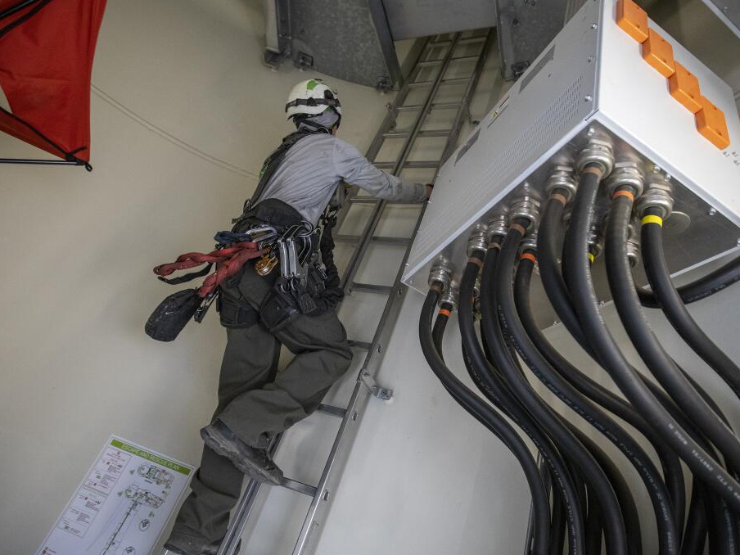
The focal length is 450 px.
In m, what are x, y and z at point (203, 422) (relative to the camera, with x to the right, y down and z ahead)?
(-0.61, 0.54, 1.69)

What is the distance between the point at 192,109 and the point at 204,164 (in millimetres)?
299

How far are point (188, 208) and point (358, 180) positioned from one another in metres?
0.85

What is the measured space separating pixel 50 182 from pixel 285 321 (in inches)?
46.0

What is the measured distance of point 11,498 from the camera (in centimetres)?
147

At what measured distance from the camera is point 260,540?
1410 millimetres

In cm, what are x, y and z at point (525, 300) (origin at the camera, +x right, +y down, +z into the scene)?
(31, 5, 88)

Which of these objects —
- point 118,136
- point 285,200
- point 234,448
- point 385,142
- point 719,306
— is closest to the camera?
point 719,306

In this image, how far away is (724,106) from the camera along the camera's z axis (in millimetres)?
1038

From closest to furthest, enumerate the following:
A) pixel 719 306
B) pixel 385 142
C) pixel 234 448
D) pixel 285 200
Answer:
pixel 719 306
pixel 234 448
pixel 285 200
pixel 385 142

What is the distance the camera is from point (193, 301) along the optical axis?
1.43 m

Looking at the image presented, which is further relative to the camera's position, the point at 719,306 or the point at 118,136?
the point at 118,136

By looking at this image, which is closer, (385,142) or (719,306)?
(719,306)

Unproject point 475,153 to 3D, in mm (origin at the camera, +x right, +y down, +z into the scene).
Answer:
(304, -355, 1281)

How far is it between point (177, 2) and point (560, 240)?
93.5 inches

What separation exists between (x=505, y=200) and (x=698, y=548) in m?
0.73

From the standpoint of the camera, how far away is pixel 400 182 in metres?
1.68

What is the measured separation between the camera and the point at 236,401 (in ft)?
4.33

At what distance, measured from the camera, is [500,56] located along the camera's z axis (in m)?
2.22

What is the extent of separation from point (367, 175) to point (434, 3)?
4.30ft

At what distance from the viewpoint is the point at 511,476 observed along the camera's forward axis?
1.17 m

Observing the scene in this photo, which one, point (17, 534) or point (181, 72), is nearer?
point (17, 534)

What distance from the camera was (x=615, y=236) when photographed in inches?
29.3
